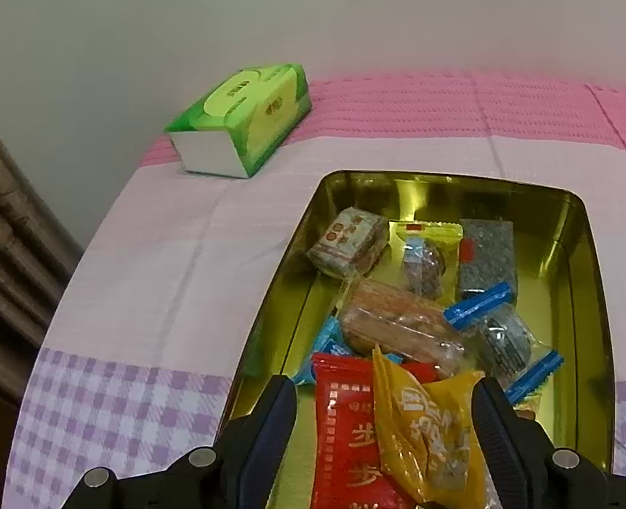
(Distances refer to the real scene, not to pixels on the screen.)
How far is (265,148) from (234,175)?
4.1 centimetres

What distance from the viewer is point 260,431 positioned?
8.7 centimetres

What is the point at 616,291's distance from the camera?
19.5 cm

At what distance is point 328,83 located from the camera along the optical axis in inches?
18.29

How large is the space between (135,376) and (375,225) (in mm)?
205

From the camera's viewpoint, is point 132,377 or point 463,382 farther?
point 132,377

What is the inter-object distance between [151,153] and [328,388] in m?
0.419

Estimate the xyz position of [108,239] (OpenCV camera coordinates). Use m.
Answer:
(-0.222, -0.020, 0.366)

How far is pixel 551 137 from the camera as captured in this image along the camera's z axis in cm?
31.1

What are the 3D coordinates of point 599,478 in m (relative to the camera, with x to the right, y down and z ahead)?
(0.058, 0.047, 0.052)

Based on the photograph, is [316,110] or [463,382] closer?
[463,382]

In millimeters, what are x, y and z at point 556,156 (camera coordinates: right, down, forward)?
(220, -97, 291)

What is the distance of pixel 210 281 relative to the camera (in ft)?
0.936

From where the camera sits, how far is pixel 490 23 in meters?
0.357

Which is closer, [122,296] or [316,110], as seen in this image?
[122,296]

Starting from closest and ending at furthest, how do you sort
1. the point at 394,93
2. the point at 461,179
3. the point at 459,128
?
the point at 461,179 → the point at 459,128 → the point at 394,93

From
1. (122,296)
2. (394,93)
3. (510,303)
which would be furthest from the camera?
(394,93)

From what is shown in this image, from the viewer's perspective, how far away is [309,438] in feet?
0.631

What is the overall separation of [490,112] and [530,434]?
368mm

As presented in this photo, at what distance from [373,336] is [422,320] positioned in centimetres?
2.9

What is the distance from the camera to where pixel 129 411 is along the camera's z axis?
0.758 feet

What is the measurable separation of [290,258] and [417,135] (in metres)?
0.208

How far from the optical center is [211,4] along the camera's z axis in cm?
40.3
